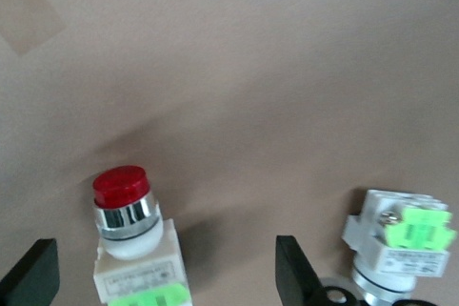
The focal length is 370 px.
Input: Does the red button at x=118, y=187 lie closer than 70 millimeters to the tips of the claw? True or false?
Output: True
